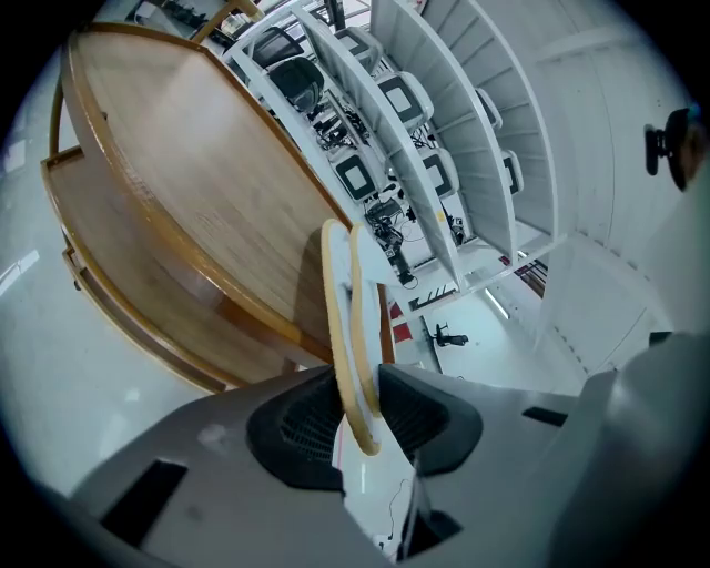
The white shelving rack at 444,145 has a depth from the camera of 39 in.
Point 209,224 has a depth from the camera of 3 in.
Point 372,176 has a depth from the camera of 34 in.
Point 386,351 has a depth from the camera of 9 in.
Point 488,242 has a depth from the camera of 47 in.
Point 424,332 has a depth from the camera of 189 in.
